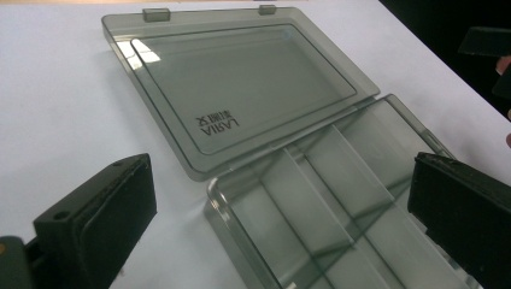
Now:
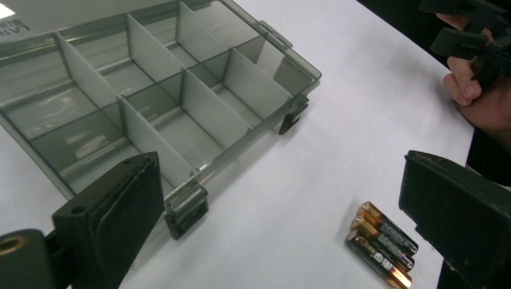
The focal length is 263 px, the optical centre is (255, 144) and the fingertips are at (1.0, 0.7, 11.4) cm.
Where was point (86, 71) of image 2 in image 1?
[304, 189]
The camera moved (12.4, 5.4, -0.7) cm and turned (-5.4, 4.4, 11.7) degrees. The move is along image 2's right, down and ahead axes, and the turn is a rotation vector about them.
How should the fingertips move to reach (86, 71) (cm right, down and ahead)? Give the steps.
Same point in image 1: (304, 189)
Lens distortion: small
With the camera's turn undone = (304, 189) rotated by (5.4, -4.4, -11.7) degrees = (289, 155)
Disparity in x = 289 - 86 = 203 px
Pixels from centre = 289 - 255 = 34 px
Depth = (focal length * move right - pixels from centre * move ahead) / disparity = (263 * 12.4 - 34 * (-0.7)) / 203 = (3261.2 - (-23.8)) / 203 = 3285 / 203 = 16.2 cm
Right of the camera ~ -10.6 cm
Down from the camera ~ -4.6 cm
From the fingertips = (right, down, depth) - fingertips = (-10.6, -4.6, 16.2) - (1.0, 0.7, 11.4) = (-11.6, -5.3, 4.8) cm
If I closed now, would that point be between the fingertips? no
